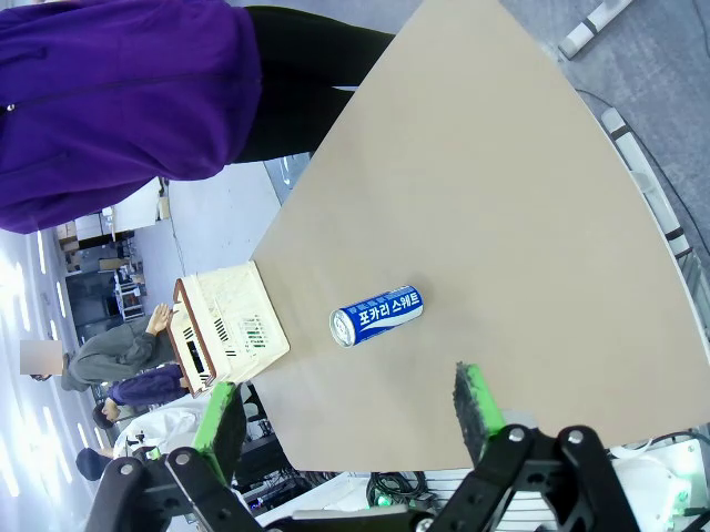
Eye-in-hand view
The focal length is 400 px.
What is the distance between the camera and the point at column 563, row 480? It's about 8.8 cm away.
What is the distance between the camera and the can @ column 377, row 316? It's about 52.1 cm away.
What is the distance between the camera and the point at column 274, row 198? It's about 252.2 cm away.
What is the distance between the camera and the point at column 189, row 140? It's about 66.5 cm away.
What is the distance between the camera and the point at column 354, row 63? It's about 86.4 cm away.
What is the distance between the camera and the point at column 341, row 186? It's about 66.7 cm away.
